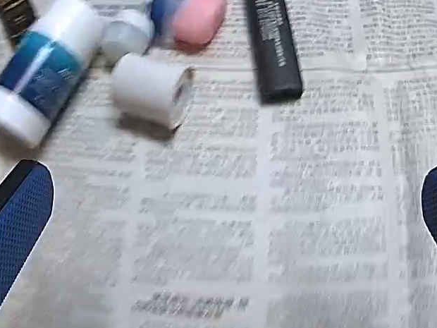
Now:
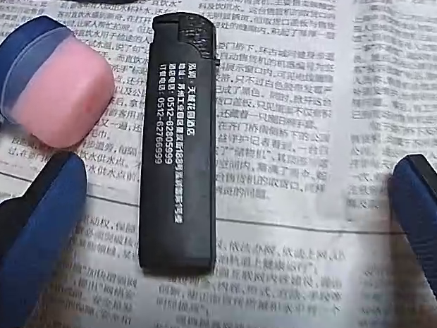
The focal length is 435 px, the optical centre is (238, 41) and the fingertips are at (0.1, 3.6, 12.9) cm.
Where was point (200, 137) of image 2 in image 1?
[286, 27]
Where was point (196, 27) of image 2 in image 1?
out of view
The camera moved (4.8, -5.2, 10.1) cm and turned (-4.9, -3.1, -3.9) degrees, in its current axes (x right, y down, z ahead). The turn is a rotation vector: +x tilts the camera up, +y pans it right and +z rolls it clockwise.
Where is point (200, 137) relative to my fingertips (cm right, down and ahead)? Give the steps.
Match in image 1: (286, 27)
Lens distortion: small
Corrected for the turn = (286, 27) rotated by (4.9, 3.1, 3.9) degrees = (312, -6)
Disparity in y = -6 - 137 = -143 px
Pixels from centre = -6 - 41 = -47 px
Depth = (focal length * move down - pixels from centre * move ahead) / disparity = (435 * (-5.2) - (-47) * 10.1) / (-143) = (-2262 - (-474.7)) / (-143) = -1787.3 / (-143) = 12.5 cm
Right of the camera = (x - centre x) * depth / focal length = (200 - 238) * 12.5 / 435 = -1.1 cm
Down from the camera = (y - centre y) * depth / focal length = (137 - 41) * 12.5 / 435 = 2.8 cm
Offset = (right, down, depth) - fingertips = (-1.1, 2.8, 12.5) - (0.1, 3.6, 12.9) = (-1.2, -0.8, -0.4) cm
Would closing now pinch that exact spot? yes
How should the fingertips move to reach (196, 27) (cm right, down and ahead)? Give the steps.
Match in image 1: out of view, so can't triangulate
Depth: about 13.8 cm
Right of the camera = (x - centre x) * depth / focal length = (196 - 238) * 13.8 / 435 = -1.3 cm
Down from the camera = (y - centre y) * depth / focal length = (27 - 41) * 13.8 / 435 = -0.4 cm
Offset = (right, down, depth) - fingertips = (-1.3, -0.4, 13.8) - (0.1, 3.6, 12.9) = (-1.4, -4.0, 0.9) cm
Would closing now pinch that exact spot? no
